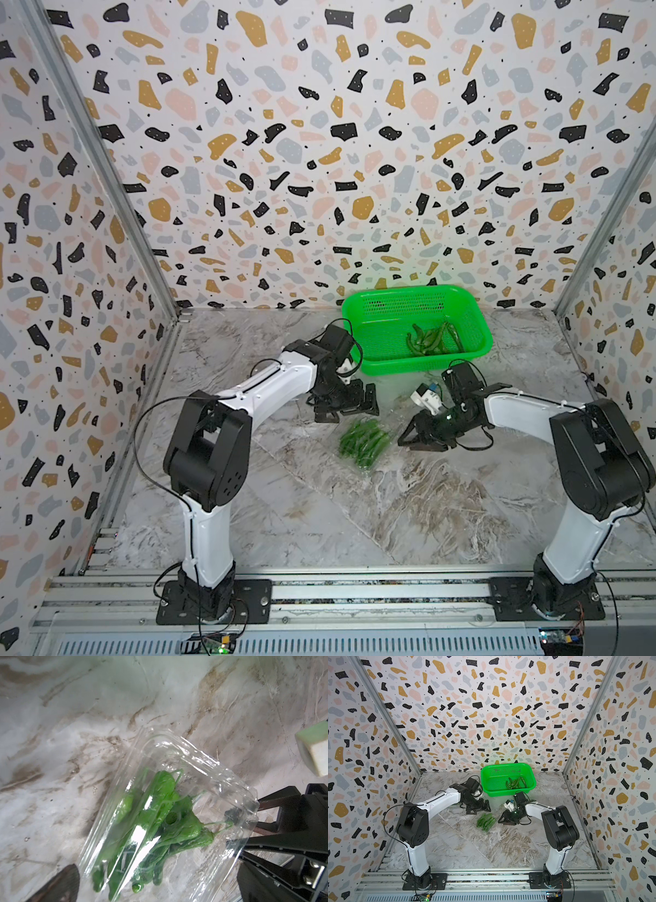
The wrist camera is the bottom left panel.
### Along the gripper's axis, how far is the small green peppers located at (155,810) ahead of the jaws?
0.044 m ahead.

### To get my fingers lined up with the small green peppers located at (155,810), which way and how far do I move sideways?
0.003 m to the left to line up with the small green peppers located at (155,810).

### Homework: in the wrist camera image, how far above or below the gripper axis is the small green peppers located at (155,810)?
That's 0.007 m up, gripper frame.

